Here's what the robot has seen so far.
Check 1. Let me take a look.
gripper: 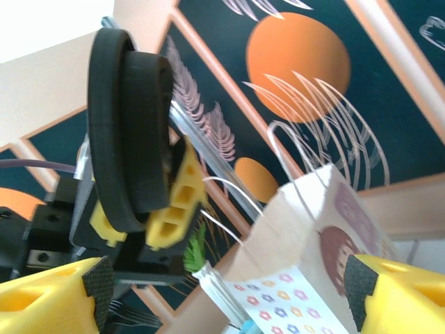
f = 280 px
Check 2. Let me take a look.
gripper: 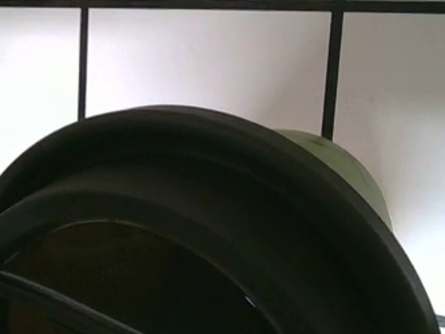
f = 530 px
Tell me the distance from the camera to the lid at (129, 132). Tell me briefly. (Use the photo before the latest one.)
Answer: Close to 9.6 cm.
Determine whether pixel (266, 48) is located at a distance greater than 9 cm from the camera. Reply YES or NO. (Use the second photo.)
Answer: YES.
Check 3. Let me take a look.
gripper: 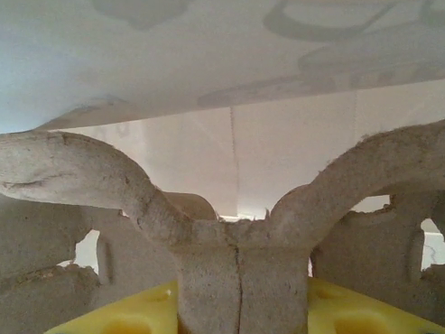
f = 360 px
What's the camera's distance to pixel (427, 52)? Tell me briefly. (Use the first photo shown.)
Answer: Roughly 39.5 cm from the viewpoint.
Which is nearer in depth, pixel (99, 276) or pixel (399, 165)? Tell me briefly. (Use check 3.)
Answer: Pixel (399, 165), I think.
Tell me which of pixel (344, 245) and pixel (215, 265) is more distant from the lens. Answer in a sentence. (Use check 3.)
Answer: It would be pixel (344, 245).
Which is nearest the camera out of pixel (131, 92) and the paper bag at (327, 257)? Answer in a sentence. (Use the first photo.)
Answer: I'd say pixel (131, 92).
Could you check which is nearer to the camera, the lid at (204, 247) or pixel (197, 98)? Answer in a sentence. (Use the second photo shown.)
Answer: It looks like the lid at (204, 247) is nearer.
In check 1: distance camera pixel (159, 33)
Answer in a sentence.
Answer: I'd estimate 77.5 cm.
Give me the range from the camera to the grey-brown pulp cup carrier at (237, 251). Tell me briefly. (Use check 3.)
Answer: Approximately 6.9 cm.
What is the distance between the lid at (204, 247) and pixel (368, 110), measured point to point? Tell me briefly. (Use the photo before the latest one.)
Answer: Estimated: 12.1 cm.
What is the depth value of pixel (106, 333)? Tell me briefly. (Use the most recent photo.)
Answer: Estimated at 7.0 cm.
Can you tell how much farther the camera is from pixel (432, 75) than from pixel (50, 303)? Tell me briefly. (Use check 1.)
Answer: Estimated 34.3 cm.
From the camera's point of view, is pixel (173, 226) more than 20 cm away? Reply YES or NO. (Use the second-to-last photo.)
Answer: NO.
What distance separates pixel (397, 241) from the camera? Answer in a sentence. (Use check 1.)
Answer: Pixel (397, 241) sits about 57.7 cm away.
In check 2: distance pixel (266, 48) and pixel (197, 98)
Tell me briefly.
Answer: Estimated: 3.2 cm.
